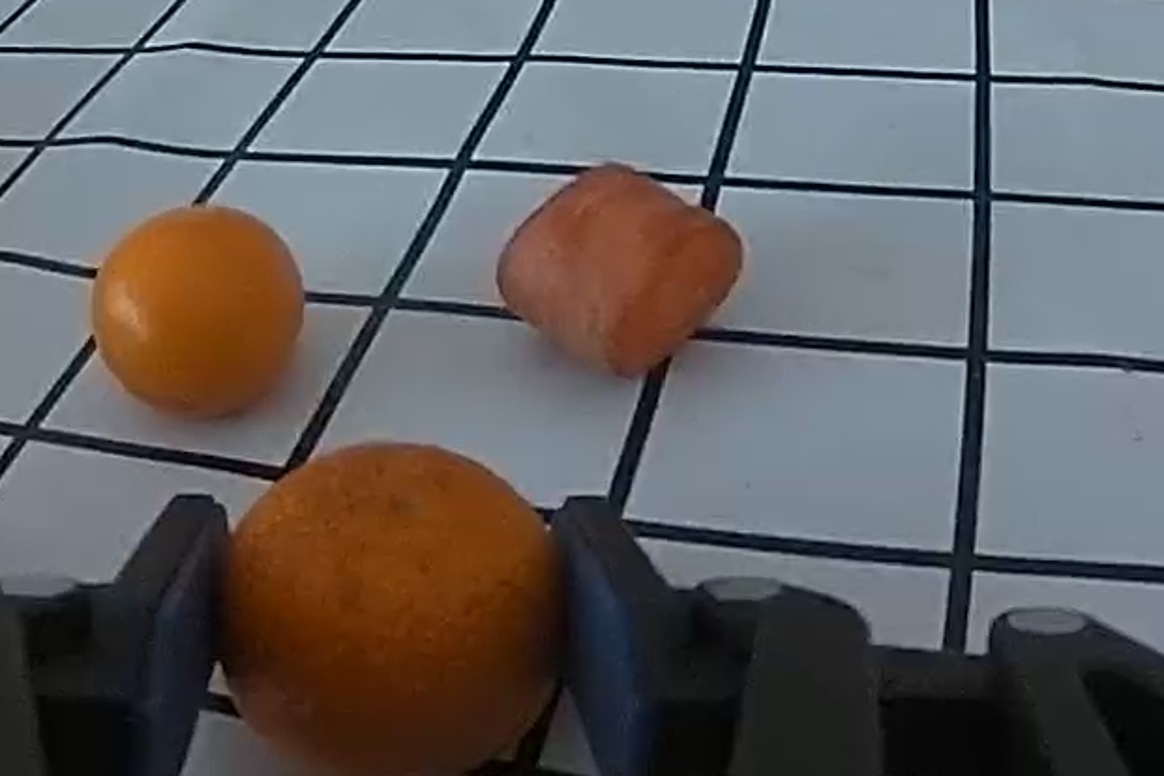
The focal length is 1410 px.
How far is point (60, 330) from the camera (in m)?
0.240
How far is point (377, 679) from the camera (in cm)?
11.7
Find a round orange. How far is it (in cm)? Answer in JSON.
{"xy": [387, 613], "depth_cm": 11.7}
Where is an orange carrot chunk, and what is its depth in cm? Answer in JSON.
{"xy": [615, 267], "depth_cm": 19.3}
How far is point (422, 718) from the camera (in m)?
0.117
